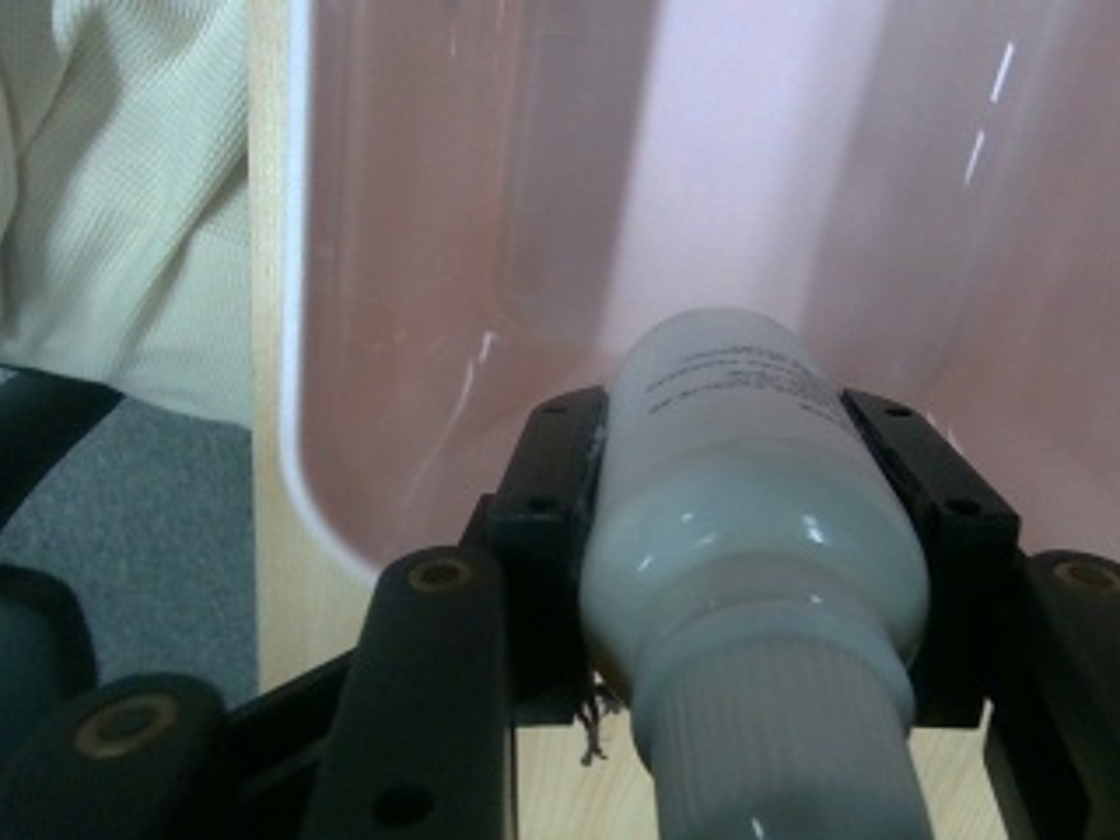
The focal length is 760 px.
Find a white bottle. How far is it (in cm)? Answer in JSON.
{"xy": [754, 572], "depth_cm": 6.6}
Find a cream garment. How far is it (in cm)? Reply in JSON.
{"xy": [75, 96], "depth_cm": 24.1}
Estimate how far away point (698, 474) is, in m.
0.072
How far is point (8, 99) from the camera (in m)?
0.236
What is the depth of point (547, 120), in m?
0.211
